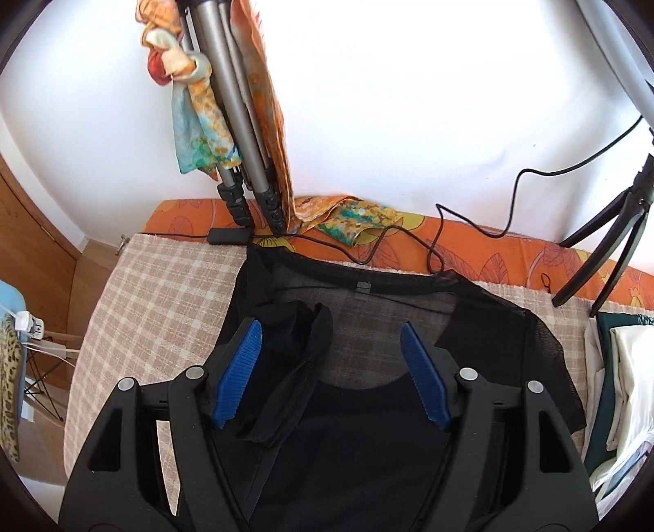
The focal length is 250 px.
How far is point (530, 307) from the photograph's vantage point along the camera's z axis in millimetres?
203

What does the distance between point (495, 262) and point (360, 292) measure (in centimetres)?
16.3

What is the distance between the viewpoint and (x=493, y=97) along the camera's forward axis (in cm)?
14.3

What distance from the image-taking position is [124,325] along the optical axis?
260 millimetres

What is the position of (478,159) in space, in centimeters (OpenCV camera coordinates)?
(14.6, -9.7, 20.1)

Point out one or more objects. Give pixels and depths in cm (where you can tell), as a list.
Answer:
- ring-light stand (601, 256)
- folded-in sleeve (299, 360): 19.8 cm

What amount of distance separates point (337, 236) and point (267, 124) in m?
0.14

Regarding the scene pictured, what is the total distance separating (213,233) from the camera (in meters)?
0.31

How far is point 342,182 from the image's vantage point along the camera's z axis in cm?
28.2

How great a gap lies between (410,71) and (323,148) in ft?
0.40

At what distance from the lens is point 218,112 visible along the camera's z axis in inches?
6.45

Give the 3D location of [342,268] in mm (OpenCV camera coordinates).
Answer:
(14, 9, 260)

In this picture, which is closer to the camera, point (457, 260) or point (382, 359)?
point (382, 359)

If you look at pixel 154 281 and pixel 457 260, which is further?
pixel 154 281

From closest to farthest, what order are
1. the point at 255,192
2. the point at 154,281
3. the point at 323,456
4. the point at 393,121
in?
the point at 323,456
the point at 393,121
the point at 255,192
the point at 154,281

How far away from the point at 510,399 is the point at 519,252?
0.851 ft

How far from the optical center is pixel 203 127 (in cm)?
16.7

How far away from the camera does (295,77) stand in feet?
0.59
